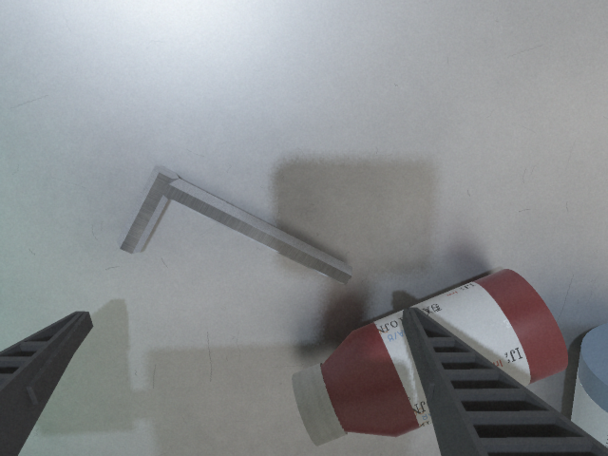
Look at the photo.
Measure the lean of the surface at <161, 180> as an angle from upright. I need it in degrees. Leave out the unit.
89
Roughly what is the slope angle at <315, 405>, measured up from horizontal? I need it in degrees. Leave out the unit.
47
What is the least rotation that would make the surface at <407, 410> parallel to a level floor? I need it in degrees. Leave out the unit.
9
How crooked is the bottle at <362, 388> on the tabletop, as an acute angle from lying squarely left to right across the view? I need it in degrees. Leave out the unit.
22
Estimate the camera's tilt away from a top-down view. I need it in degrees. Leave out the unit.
25
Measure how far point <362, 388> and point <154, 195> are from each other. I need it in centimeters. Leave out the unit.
10.4
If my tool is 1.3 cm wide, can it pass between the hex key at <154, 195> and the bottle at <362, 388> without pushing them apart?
yes
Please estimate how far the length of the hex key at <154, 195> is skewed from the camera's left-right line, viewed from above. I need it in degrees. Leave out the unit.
32
